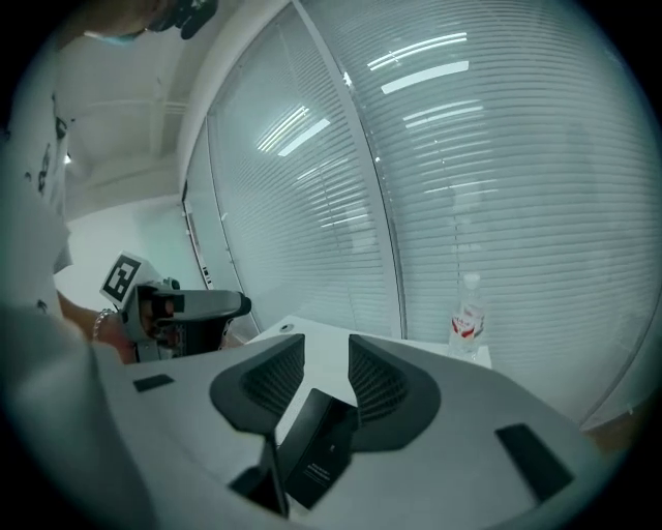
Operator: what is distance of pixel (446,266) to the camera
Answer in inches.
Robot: 14.0 in
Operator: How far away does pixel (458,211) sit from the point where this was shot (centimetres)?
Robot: 30.3 cm
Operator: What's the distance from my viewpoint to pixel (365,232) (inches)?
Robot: 18.0 in
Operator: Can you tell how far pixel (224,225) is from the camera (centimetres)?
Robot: 102.1 cm
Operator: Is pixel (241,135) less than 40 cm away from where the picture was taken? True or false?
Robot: False
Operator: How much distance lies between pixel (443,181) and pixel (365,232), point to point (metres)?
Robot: 0.249 m
